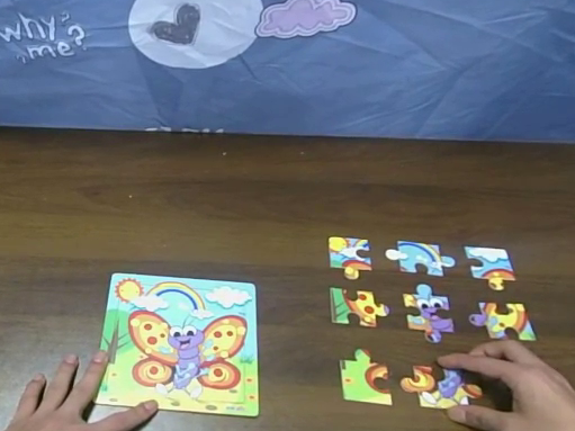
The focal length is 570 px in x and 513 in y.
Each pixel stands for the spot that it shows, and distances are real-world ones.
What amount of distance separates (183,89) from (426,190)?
31.8 cm

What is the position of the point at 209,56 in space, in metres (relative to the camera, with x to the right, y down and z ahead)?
(-0.080, -0.181, 0.586)

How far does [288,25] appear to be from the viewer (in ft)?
1.87

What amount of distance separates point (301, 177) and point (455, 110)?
192mm

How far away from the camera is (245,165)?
706 mm

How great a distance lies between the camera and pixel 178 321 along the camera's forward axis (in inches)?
21.49

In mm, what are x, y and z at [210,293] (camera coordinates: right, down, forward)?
(-78, 88, 572)

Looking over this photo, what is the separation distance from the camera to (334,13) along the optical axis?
1.883 feet

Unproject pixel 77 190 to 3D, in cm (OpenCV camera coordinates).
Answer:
(-24.0, -3.4, 62.2)

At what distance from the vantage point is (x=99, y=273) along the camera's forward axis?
557 millimetres

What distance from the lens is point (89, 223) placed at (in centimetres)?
59.6

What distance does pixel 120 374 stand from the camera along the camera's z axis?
0.50 meters

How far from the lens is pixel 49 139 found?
0.67 meters

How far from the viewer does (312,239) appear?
64.4 cm
